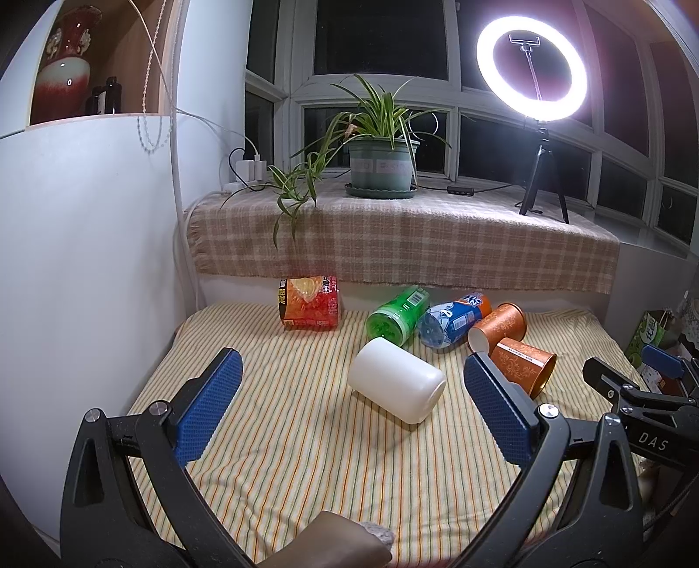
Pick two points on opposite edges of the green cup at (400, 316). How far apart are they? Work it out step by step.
Physical span ~ 6.4 cm
Edges: (382, 304), (416, 327)
Apparent span = sqrt((416 - 382)**2 + (327 - 304)**2) = 41 px
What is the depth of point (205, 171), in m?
0.53
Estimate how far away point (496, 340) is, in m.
0.35
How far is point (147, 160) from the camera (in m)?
0.35
